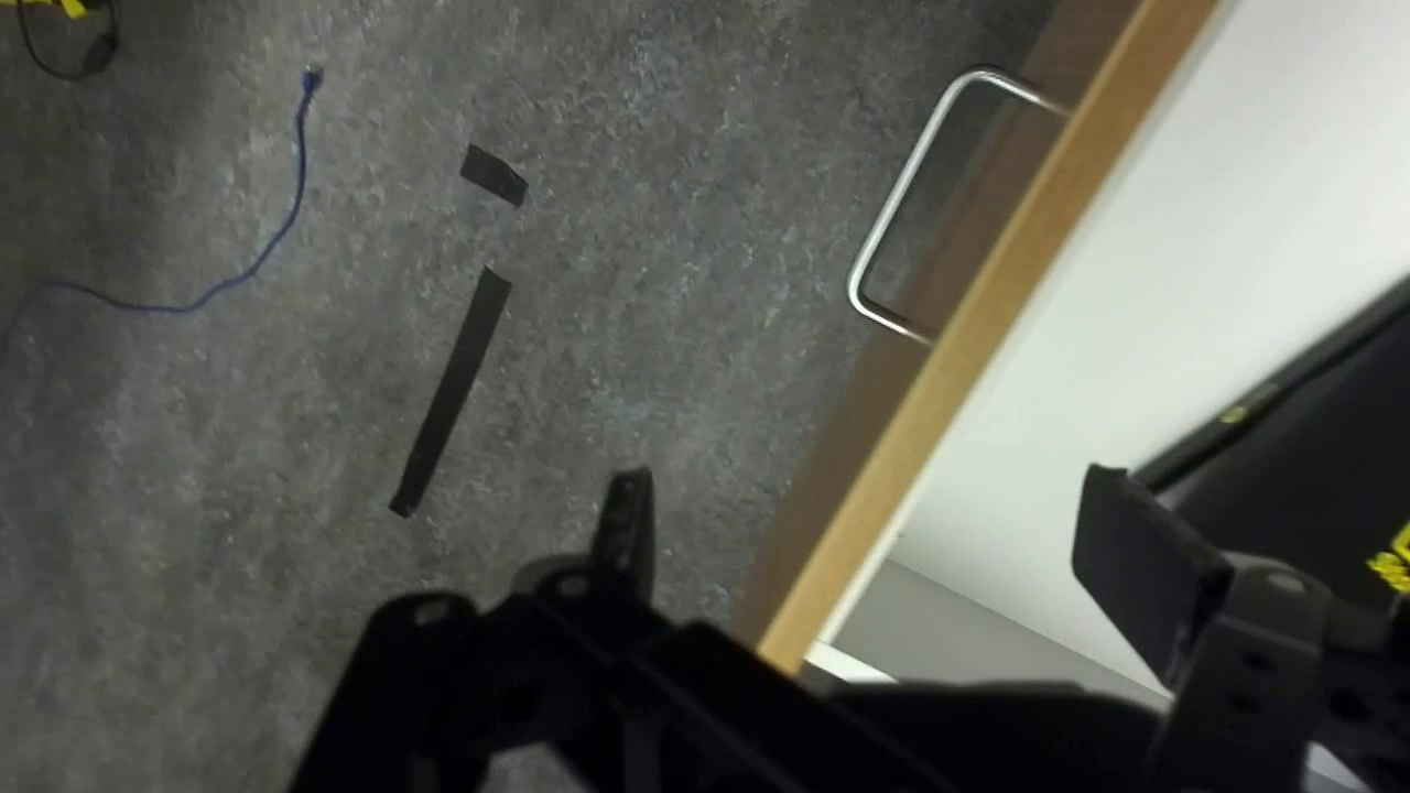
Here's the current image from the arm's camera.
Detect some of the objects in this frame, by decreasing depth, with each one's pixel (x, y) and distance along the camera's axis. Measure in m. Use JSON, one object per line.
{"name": "black tape strip", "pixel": [491, 292], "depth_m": 1.207}
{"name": "black cable", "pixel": [99, 54], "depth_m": 1.198}
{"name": "black tape strip", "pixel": [479, 167], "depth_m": 1.140}
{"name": "black case", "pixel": [1309, 469], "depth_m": 0.343}
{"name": "wooden drawer", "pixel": [1227, 192], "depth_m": 0.338}
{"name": "wooden drawer", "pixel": [1032, 176], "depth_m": 0.250}

